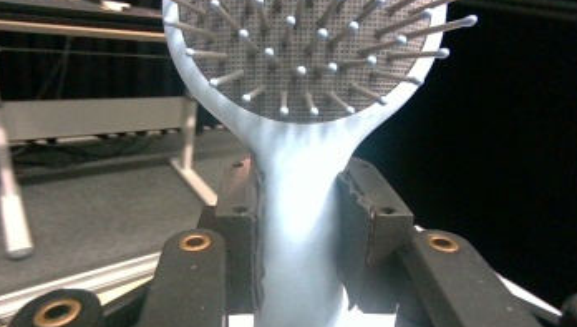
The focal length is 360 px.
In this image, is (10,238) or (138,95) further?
(138,95)

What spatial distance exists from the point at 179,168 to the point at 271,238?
1.76 meters

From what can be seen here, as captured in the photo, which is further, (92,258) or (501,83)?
(92,258)

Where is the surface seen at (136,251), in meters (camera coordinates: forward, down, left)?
(1.248, 0.316, 0.546)

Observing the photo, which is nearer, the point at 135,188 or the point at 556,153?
the point at 556,153

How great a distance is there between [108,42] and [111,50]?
3.2cm

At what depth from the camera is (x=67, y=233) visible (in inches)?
49.15

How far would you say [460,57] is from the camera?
3.465ft

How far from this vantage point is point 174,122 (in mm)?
1646

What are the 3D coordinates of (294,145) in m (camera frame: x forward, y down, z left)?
(0.081, -0.004, -0.001)

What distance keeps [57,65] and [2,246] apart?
0.67 metres

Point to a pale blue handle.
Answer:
(297, 249)

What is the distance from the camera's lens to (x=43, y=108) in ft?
4.20

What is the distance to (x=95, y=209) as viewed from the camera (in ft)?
4.57

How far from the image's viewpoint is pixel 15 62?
1192mm

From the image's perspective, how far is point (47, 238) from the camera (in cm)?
120.6

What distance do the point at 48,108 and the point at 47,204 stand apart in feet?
1.25

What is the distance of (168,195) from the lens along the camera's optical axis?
5.211 feet
